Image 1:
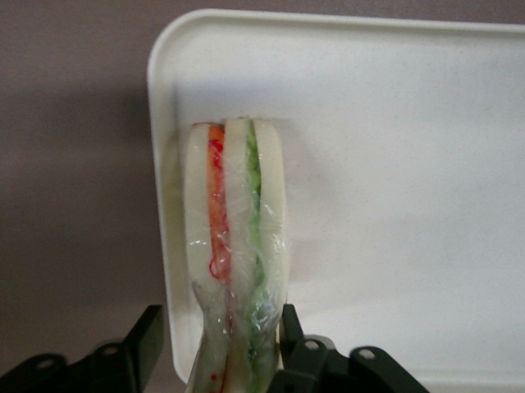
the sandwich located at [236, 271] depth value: 13.3 centimeters
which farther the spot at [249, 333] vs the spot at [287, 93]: the spot at [287, 93]
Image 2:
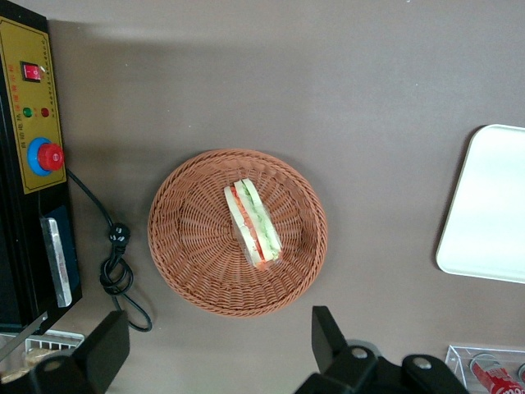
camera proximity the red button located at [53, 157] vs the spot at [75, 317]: the red button located at [53, 157]
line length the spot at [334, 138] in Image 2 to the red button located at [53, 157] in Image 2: 44.8 centimeters
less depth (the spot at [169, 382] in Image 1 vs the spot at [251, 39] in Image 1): the spot at [251, 39] in Image 1
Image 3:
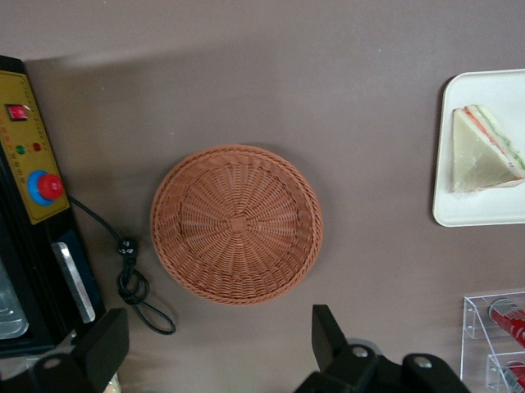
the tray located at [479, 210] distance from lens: 58.0 centimeters
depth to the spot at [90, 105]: 54.6 centimeters
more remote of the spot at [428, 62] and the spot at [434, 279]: the spot at [434, 279]
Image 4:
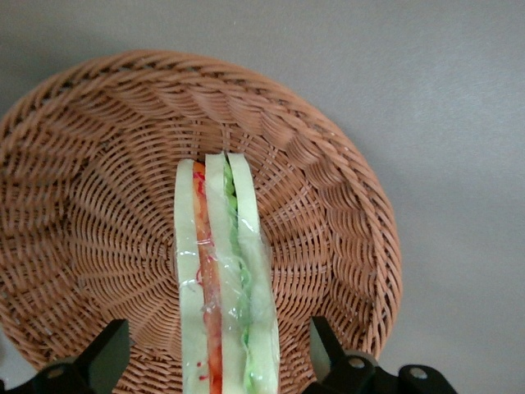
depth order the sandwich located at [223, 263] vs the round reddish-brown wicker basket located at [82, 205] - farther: the round reddish-brown wicker basket
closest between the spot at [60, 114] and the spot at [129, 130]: the spot at [60, 114]
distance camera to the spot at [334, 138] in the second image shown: 52.8 centimeters
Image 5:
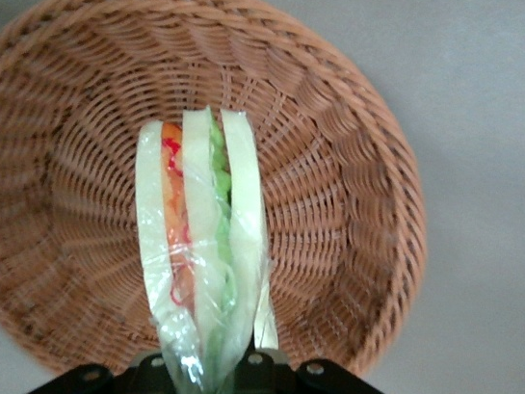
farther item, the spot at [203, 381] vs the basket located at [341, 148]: the basket located at [341, 148]
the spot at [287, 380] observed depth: 10.8 centimeters
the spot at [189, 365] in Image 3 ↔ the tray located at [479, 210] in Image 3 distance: 66.8 centimeters
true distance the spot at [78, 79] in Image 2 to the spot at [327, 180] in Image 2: 44.3 centimeters
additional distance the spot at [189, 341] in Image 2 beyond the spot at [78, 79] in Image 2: 12.6 centimeters
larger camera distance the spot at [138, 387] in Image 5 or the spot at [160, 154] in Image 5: the spot at [160, 154] in Image 5
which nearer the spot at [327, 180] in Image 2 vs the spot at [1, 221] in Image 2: the spot at [1, 221] in Image 2
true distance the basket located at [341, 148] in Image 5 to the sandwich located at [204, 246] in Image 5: 13.4 centimeters
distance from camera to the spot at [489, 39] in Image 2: 48.2 centimeters
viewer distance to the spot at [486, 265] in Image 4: 25.2 centimeters
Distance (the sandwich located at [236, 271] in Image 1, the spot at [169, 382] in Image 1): 19.1 centimeters
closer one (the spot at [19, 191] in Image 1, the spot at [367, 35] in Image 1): the spot at [367, 35] in Image 1
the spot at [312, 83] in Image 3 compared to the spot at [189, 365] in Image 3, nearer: the spot at [312, 83] in Image 3
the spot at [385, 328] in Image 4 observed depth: 21.0 centimeters
